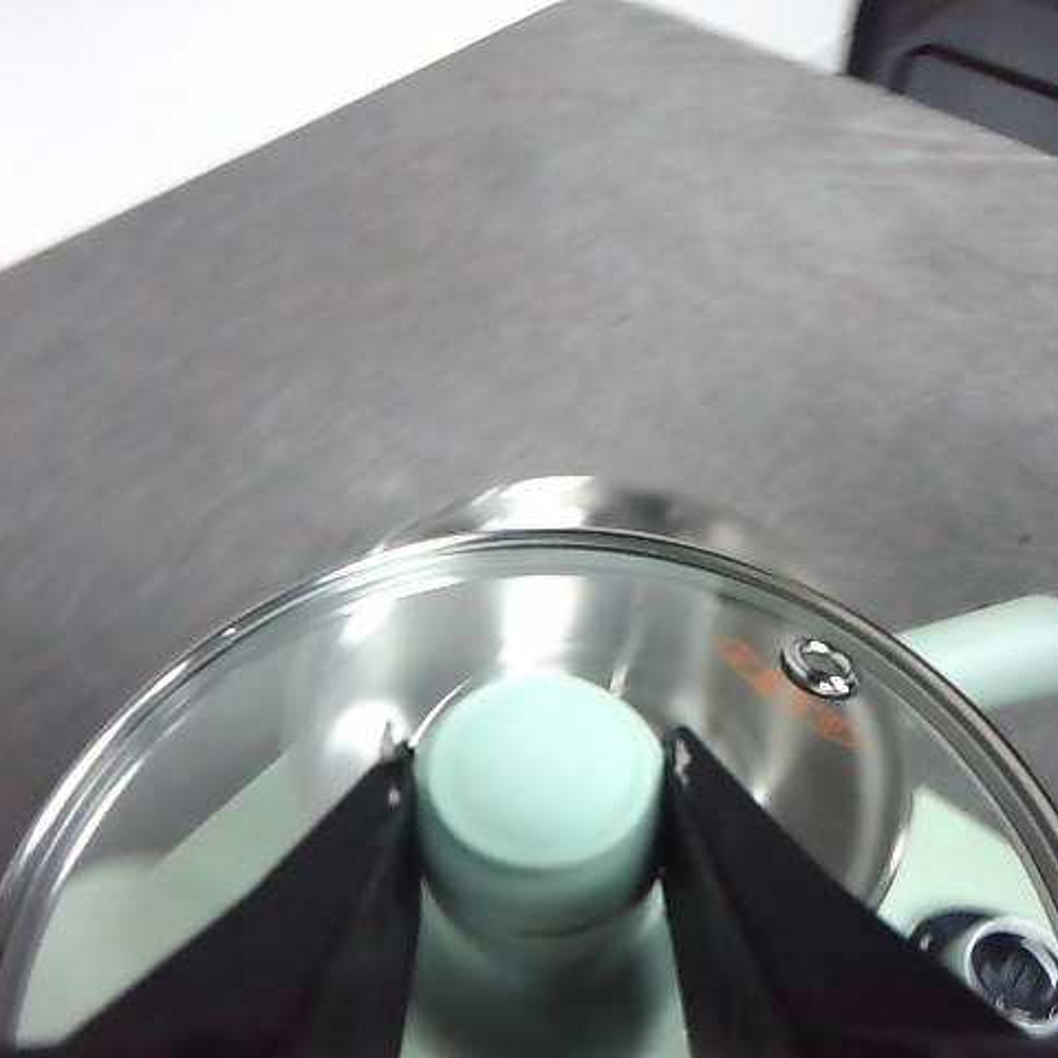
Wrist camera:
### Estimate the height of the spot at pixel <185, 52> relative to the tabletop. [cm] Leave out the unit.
7.3

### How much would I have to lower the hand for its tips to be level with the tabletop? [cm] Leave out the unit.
25.0

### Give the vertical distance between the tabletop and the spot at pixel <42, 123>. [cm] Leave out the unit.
6.6

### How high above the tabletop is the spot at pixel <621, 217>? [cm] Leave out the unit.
0.0

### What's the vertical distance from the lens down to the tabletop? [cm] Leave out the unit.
36.3

